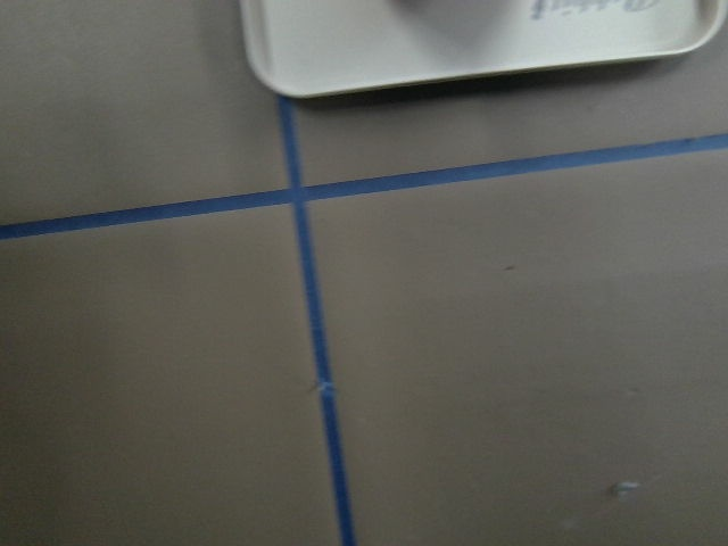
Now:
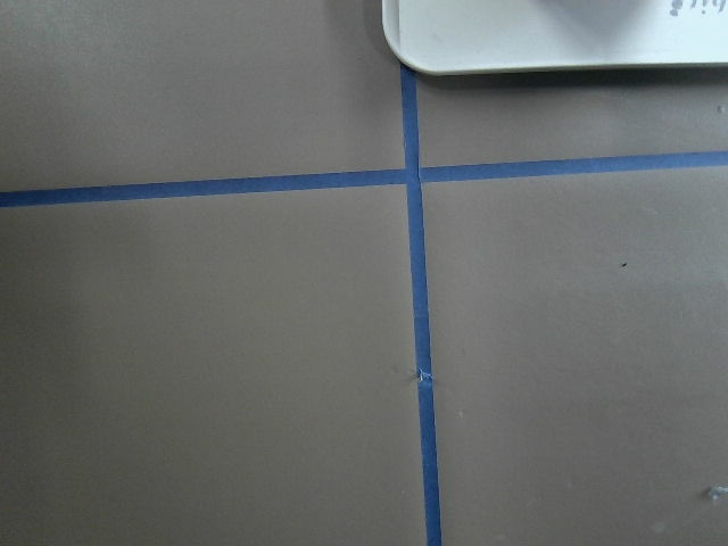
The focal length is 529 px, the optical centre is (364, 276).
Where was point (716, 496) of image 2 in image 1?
[622, 492]
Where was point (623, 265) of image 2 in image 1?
[509, 268]
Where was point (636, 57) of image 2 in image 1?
[501, 64]
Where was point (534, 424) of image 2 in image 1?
[432, 429]
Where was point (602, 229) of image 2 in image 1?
[484, 233]
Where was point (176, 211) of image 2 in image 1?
[78, 246]
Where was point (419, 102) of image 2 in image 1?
[296, 125]
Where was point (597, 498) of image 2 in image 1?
[501, 499]
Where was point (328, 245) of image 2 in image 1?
[221, 268]
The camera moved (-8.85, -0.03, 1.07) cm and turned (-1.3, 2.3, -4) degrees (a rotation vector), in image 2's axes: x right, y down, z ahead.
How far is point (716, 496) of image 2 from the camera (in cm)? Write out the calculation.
In image 1: (622, 492)
Lens distortion: small
Without the rotation = (622, 492) rotated by (1.3, -2.3, 4) degrees = (579, 491)
Parallax in x = 579 - 716 = -137 px
Pixels from centre = 579 - 364 = 215 px
Depth = (focal length * move right - pixels from centre * move ahead) / parallax = (529 * (-8.85) - 215 * 1.07) / (-137) = (-4681.65 - 230.05) / (-137) = -4911.7 / (-137) = 35.9 cm
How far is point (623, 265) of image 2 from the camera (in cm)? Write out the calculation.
In image 1: (509, 268)
Lens distortion: small
Without the rotation = (509, 268) rotated by (1.3, -2.3, 4) degrees = (487, 265)
Parallax in x = 487 - 623 = -136 px
Pixels from centre = 487 - 364 = 123 px
Depth = (focal length * move right - pixels from centre * move ahead) / parallax = (529 * (-8.85) - 123 * 1.07) / (-136) = (-4681.65 - 131.61) / (-136) = -4813.26 / (-136) = 35.4 cm
